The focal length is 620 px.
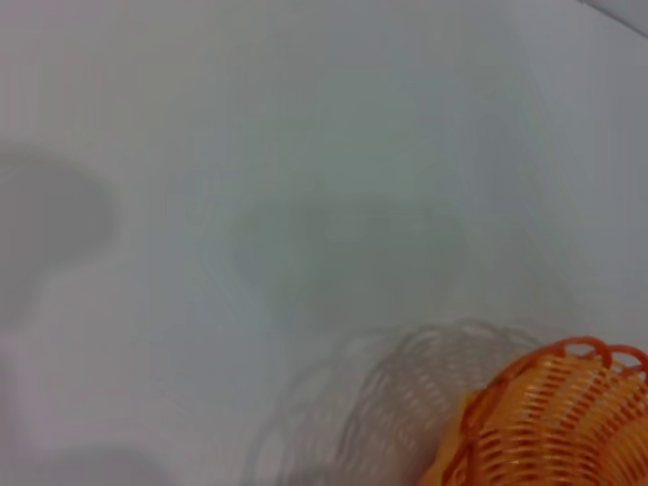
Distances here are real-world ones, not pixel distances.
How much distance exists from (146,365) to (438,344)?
122mm

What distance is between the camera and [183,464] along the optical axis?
17.3cm

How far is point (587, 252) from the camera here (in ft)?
1.10

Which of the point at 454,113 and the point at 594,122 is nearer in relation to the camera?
the point at 454,113

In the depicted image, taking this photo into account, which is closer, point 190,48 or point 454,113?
point 190,48

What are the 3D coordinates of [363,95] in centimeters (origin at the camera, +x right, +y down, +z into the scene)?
(1.9, -6.3, 25.7)

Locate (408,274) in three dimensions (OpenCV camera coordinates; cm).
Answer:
(3.7, 1.2, 24.8)

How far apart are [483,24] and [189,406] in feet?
0.83

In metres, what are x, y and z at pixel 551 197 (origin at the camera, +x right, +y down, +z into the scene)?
(0.123, -0.025, 0.327)

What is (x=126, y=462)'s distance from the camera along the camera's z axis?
0.16m

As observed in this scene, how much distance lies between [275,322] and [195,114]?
7.4cm

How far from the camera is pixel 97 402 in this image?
0.16 meters

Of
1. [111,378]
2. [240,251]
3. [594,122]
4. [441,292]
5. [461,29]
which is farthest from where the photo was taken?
[594,122]

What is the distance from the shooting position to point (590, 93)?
1.255 feet

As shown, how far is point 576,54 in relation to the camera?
0.38m

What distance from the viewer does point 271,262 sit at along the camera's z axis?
20.8 centimetres

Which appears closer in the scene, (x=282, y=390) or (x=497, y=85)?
(x=282, y=390)

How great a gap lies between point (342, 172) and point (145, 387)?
0.365 ft

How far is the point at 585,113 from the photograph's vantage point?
14.66 inches

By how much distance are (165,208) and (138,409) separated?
2.36 inches

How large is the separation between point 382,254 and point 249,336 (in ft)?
0.23

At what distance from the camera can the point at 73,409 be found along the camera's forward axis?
160 millimetres

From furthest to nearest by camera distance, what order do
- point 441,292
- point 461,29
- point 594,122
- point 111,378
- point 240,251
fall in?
point 594,122, point 461,29, point 441,292, point 240,251, point 111,378
